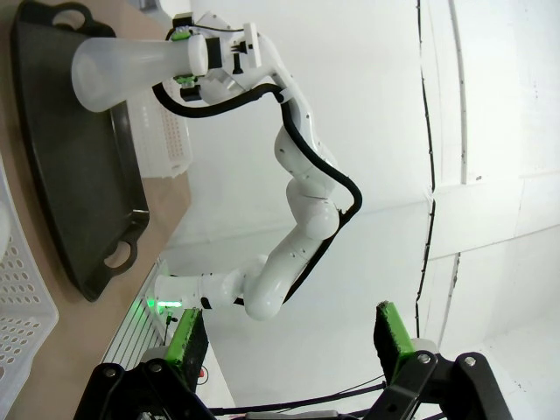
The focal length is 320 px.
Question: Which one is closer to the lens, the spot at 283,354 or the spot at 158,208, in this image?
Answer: The spot at 158,208.

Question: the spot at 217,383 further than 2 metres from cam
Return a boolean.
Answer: False

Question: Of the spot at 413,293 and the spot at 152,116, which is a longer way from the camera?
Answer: The spot at 413,293.

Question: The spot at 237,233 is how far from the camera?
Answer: 2.00 metres.

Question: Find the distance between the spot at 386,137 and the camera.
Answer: 1.69 metres.

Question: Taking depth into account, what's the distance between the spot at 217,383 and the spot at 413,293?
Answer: 1.52 metres.

